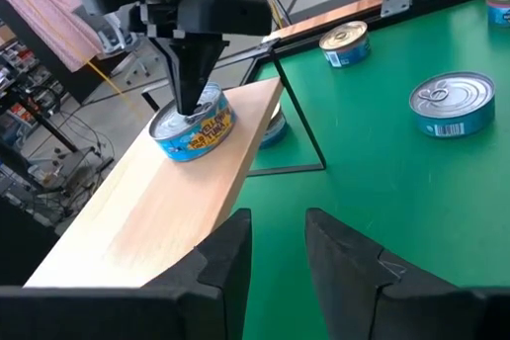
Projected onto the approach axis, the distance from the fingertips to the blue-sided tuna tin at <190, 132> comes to 18.6 centimeters.
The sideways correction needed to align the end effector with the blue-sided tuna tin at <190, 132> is 6.5 centimeters left.
